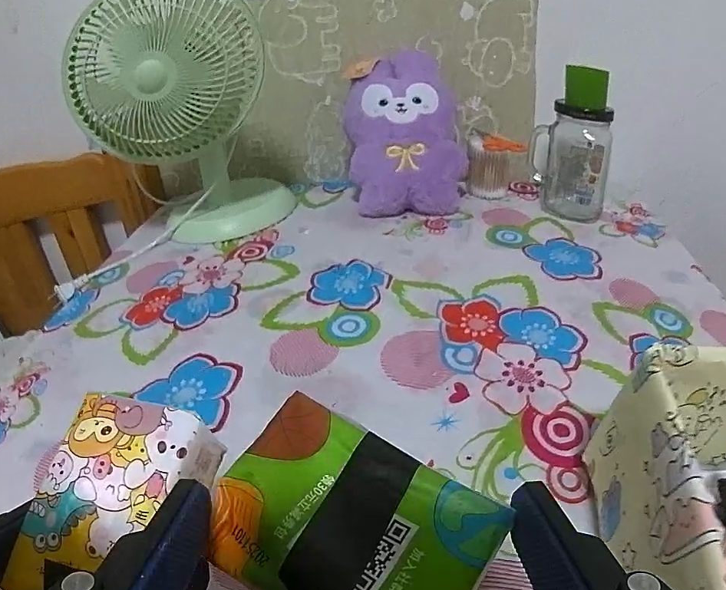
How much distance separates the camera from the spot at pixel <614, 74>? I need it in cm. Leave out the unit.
56.0
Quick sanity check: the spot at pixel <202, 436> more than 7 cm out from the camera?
yep
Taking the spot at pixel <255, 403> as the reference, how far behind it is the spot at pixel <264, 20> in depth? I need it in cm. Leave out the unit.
25.6
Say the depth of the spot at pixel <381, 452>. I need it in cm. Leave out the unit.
12.0
